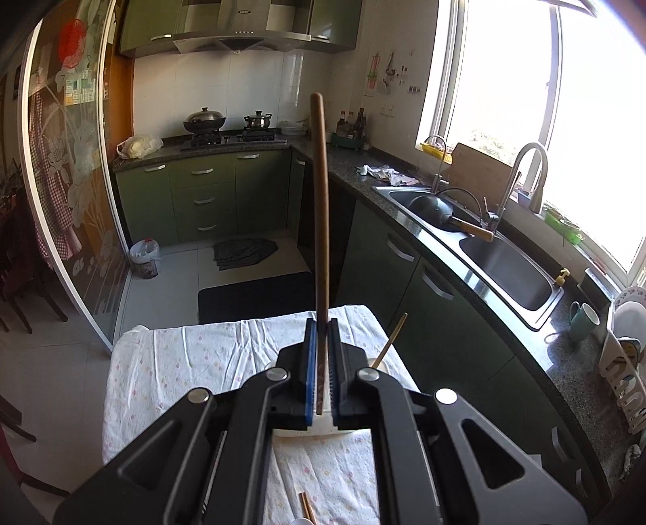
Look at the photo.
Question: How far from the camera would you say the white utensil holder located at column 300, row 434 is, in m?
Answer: 0.307 m

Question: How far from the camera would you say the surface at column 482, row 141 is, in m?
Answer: 1.003 m

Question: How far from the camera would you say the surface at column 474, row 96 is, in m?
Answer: 0.935 m

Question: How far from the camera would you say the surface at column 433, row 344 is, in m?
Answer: 0.696 m

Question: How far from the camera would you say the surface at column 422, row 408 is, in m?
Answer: 0.064 m

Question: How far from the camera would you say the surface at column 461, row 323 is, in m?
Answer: 0.581 m

